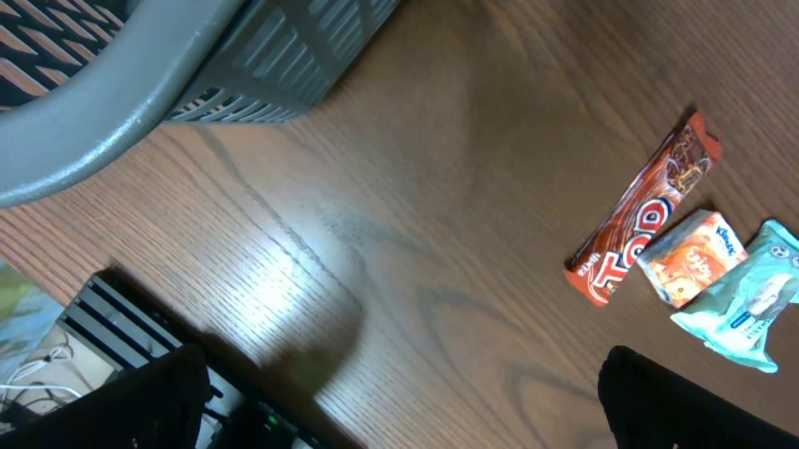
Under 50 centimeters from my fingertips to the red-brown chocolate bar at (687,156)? yes
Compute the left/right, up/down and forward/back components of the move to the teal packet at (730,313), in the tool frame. right 27.5 centimeters / down 14.2 centimeters / forward 19.9 centimeters
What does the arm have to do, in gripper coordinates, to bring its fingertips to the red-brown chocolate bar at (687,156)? right 23.8 centimeters / down 2.4 centimeters / forward 25.7 centimeters
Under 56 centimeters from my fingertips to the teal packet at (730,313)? yes
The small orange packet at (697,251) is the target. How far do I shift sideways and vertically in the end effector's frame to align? right 24.4 centimeters / down 9.4 centimeters
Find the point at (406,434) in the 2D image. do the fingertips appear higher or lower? higher
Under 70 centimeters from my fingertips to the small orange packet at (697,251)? yes
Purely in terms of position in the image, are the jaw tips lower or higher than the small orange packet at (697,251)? lower
